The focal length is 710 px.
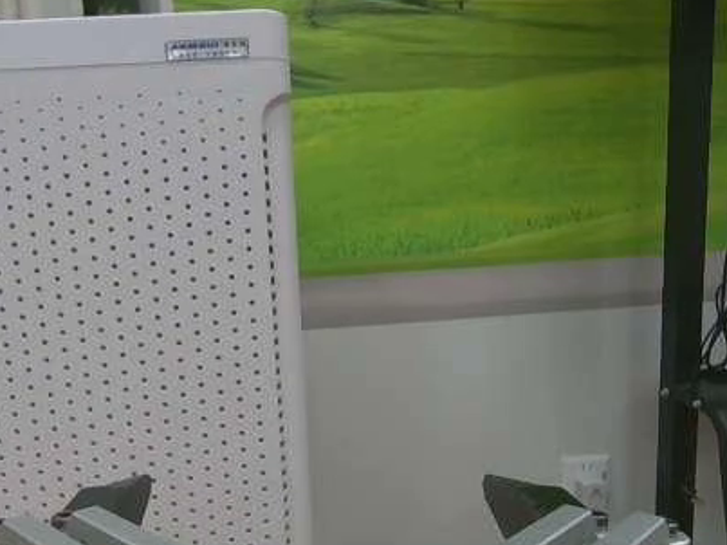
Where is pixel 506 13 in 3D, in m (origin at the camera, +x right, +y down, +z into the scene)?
(0.220, -0.405, 1.179)

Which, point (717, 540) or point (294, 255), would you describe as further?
point (717, 540)

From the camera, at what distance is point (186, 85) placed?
0.608m

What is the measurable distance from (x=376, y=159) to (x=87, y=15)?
49.8 cm

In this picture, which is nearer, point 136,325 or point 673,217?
point 136,325

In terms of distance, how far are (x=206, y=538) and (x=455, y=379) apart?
0.658m

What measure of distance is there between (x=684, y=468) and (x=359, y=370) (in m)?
0.524

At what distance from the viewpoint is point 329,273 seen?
1.171 meters

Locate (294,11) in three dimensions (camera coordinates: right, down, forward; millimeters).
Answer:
(-108, -401, 1123)

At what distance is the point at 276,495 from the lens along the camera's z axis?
652 millimetres

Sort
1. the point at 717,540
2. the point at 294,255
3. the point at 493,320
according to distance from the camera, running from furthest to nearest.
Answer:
the point at 717,540 → the point at 493,320 → the point at 294,255

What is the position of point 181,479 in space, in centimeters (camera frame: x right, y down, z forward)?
(-16.9, 19.3, 63.6)

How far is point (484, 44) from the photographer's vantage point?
117.8cm

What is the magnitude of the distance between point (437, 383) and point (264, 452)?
61.1 cm

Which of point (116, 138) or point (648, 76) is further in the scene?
point (648, 76)

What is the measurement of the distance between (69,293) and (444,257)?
71.2 centimetres

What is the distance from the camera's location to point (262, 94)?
62.0cm

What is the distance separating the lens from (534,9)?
46.69 inches

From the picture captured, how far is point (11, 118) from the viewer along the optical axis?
1.919 ft

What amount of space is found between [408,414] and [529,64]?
1.974ft

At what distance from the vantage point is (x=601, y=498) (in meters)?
1.240

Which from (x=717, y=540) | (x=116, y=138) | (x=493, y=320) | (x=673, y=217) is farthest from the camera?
(x=717, y=540)

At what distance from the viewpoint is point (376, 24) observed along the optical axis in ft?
3.769
